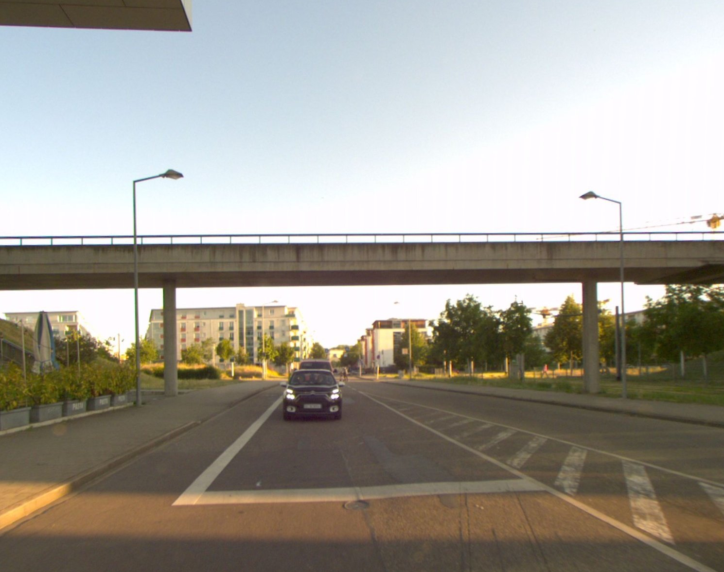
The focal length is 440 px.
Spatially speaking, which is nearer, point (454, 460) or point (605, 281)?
point (454, 460)

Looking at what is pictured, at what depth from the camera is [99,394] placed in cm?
1291

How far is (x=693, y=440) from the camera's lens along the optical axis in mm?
9772

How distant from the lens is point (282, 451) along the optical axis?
8.17 metres

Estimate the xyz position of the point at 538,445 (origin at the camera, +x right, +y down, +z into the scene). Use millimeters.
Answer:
(3575, 3243, 8757)

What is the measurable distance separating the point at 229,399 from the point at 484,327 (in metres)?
20.3

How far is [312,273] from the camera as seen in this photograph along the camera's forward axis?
2016 cm

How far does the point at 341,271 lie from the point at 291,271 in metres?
2.22

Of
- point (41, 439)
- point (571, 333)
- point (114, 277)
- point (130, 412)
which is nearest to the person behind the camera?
point (41, 439)

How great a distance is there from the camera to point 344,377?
5124cm

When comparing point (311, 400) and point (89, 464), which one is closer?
point (89, 464)

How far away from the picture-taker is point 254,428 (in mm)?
11158

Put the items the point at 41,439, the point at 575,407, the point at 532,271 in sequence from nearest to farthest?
1. the point at 41,439
2. the point at 575,407
3. the point at 532,271

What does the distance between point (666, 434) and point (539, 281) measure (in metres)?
13.1

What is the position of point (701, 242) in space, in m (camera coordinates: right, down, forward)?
(15.70, -1.80, 22.33)

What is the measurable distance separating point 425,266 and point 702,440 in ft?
41.7

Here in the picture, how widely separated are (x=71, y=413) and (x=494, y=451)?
1102cm

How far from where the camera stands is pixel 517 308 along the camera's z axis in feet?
106

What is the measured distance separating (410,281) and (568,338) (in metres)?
43.8

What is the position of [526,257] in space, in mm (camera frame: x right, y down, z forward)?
(7434, -1164, 21354)

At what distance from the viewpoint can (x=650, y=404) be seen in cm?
1686

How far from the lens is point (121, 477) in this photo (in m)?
6.20

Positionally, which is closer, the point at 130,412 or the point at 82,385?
the point at 82,385
